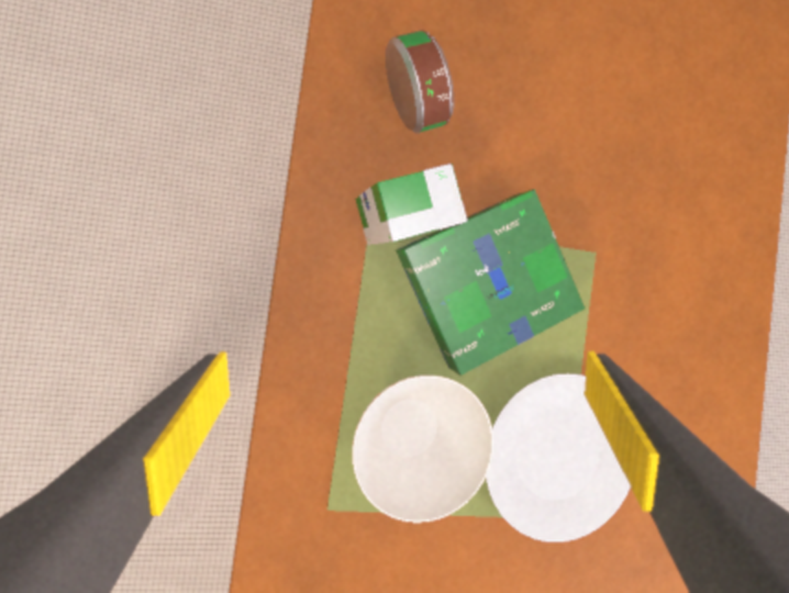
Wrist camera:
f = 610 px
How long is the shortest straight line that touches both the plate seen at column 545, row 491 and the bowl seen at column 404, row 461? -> about 1.2 in
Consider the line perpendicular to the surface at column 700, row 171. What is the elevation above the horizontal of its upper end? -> about 90 degrees
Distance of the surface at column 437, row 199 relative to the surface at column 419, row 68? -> about 4.8 in
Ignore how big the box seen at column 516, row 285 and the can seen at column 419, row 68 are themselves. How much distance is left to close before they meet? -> about 3.4 in
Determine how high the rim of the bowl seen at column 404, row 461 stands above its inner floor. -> about 2.5 in
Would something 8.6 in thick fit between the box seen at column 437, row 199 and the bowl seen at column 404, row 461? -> no
